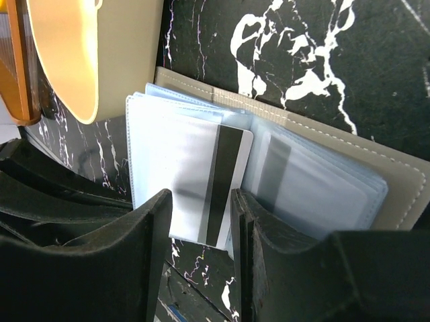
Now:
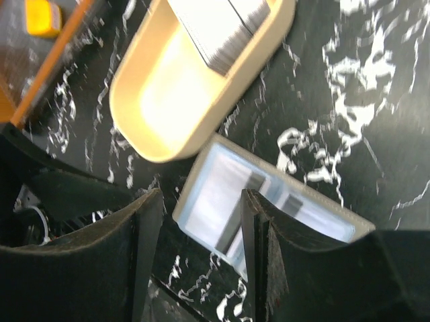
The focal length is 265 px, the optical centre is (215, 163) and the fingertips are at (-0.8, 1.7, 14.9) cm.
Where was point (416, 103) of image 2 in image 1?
out of view
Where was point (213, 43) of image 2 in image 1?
out of view
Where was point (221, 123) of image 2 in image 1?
[159, 47]
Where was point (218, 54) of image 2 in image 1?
out of view
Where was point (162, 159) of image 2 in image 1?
[93, 118]
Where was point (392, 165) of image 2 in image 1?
out of view
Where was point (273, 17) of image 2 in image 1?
out of view
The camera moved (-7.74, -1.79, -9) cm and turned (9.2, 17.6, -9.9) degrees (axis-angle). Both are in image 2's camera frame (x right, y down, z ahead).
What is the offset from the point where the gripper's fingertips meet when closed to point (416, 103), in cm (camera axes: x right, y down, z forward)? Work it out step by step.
Same point in image 1: out of view, so can't triangulate
Estimated depth ≈ 17.4 cm
Right of the camera ≈ 13.4 cm
Down from the camera ≈ -4.0 cm
From the fingertips = (right, down, depth) − fingertips = (13.4, -4.0, 17.4) − (-0.8, 1.7, 14.9) = (14.2, -5.7, 2.5) cm
Is that point where the fingertips would close? no
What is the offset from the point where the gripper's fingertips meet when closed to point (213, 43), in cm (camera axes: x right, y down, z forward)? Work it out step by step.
Same point in image 1: out of view, so can't triangulate
Estimated depth ≈ 17.9 cm
Right of the camera = (x − centre x) × depth / focal length = (213 − 215) × 17.9 / 265 = -0.1 cm
Down from the camera = (y − centre y) × depth / focal length = (43 − 163) × 17.9 / 265 = -8.1 cm
From the fingertips = (right, down, depth) − fingertips = (-0.1, -8.1, 17.9) − (-0.8, 1.7, 14.9) = (0.7, -9.8, 3.0) cm
Is that point where the fingertips would close? no
